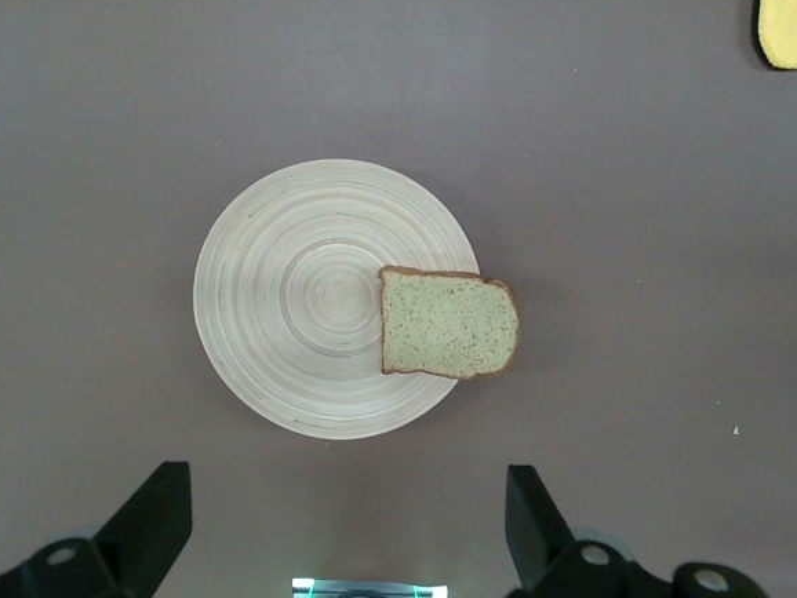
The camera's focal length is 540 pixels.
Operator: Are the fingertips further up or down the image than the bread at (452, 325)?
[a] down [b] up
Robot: [a]
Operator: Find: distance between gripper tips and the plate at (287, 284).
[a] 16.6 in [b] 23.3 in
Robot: [a]
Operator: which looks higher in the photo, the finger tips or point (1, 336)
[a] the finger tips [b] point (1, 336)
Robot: [b]
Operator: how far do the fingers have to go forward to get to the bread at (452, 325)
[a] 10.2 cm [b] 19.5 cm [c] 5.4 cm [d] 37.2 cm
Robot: [d]
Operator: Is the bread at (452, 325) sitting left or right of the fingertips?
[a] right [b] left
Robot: [a]
